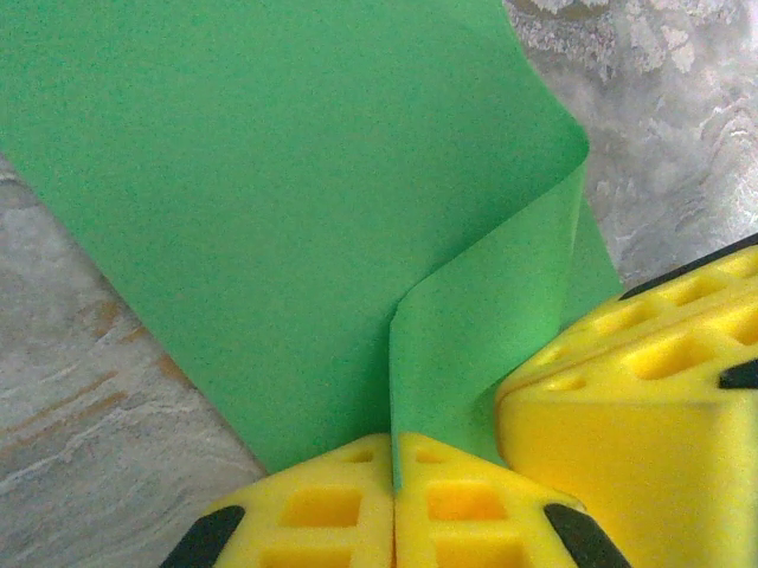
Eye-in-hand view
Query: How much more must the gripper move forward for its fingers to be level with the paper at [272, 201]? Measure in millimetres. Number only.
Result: 9
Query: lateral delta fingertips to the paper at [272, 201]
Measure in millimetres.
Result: left: 21
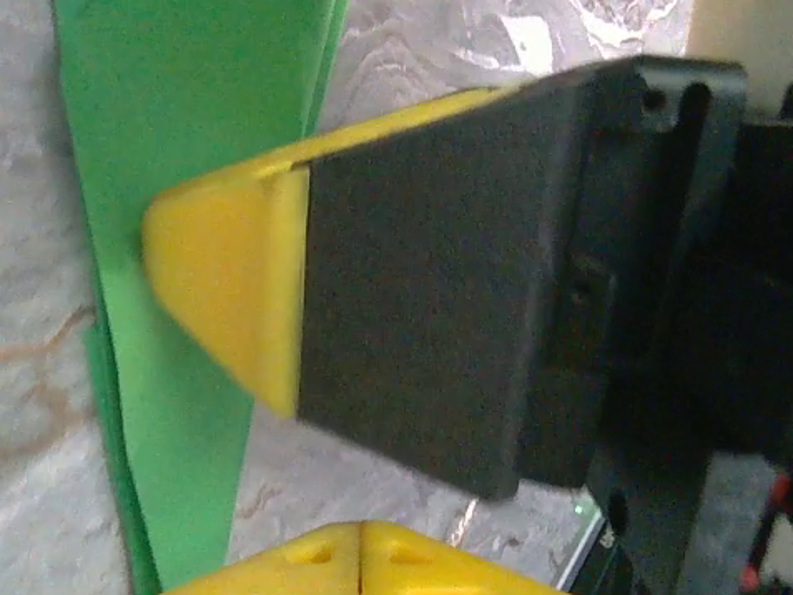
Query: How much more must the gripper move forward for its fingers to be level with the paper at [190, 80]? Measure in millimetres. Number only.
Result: 58
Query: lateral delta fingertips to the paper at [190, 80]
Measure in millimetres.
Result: left: 31
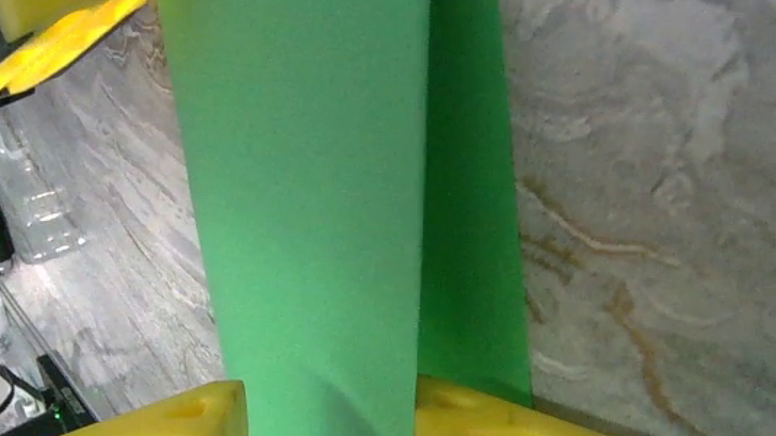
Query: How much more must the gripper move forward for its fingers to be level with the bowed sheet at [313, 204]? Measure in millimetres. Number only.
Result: 33
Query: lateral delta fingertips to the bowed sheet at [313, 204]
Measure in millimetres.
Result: left: 1
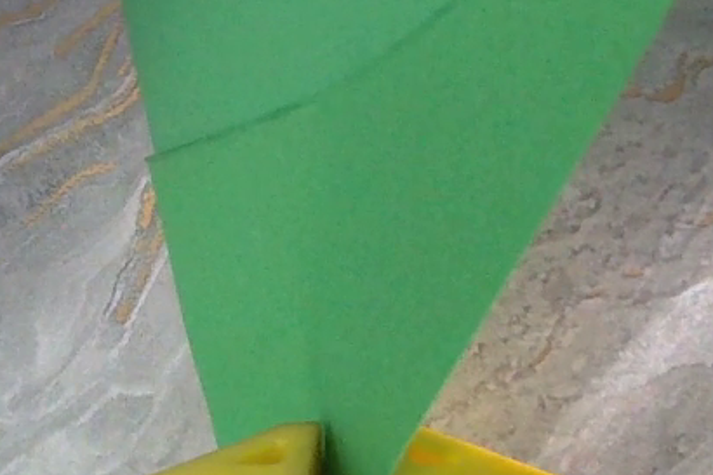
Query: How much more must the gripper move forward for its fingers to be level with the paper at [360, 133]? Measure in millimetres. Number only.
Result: 21
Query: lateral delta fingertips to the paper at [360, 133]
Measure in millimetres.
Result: right: 2
